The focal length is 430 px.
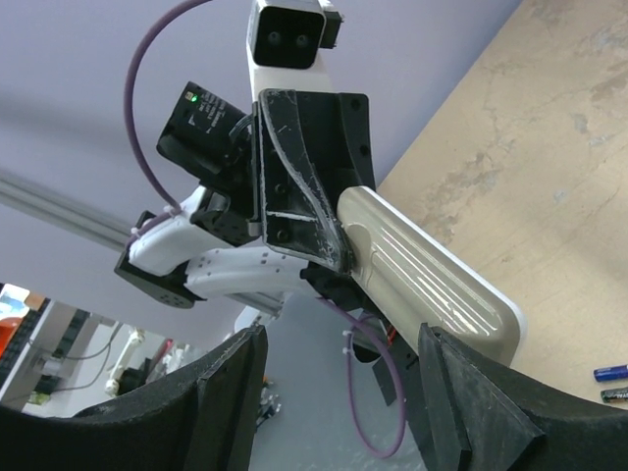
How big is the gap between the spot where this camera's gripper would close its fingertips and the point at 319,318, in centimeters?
59.7

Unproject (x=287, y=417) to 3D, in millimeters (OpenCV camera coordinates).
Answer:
(-41, 291, 680)

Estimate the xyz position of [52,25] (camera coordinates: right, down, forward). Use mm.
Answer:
(-358, -289, 614)

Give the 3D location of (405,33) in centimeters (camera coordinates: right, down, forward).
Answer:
(14.9, -32.6, 68.2)

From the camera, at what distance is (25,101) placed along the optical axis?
658 millimetres

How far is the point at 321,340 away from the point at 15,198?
0.54 m

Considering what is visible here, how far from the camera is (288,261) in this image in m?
0.53

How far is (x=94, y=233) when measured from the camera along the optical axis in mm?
755

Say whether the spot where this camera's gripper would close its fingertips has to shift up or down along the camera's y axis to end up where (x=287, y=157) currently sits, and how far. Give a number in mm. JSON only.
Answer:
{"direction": "up", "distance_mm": 74}

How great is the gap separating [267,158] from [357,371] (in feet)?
1.32

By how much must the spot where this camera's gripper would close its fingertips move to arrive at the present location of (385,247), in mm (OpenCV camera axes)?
(23, -22, 51)

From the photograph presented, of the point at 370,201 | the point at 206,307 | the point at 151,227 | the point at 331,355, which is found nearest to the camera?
the point at 370,201

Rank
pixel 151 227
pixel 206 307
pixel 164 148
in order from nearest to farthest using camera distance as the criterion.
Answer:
1. pixel 164 148
2. pixel 151 227
3. pixel 206 307

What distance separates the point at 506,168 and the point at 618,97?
0.14 metres

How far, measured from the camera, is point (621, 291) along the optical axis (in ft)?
1.12

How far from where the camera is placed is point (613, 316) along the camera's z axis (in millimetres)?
341

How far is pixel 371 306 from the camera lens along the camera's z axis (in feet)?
1.75

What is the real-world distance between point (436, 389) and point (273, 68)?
238mm

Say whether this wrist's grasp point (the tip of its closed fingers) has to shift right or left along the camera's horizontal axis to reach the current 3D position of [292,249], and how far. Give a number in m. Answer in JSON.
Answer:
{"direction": "left", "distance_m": 0.023}

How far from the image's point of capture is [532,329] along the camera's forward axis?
400mm

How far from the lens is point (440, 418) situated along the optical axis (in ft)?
0.36

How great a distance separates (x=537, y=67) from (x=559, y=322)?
0.37 m

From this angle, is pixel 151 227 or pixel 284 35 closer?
pixel 284 35

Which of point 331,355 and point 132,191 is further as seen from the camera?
point 132,191

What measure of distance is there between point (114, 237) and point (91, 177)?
4.29 inches

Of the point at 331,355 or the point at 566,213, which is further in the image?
the point at 331,355

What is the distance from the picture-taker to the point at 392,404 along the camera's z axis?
1.655 feet
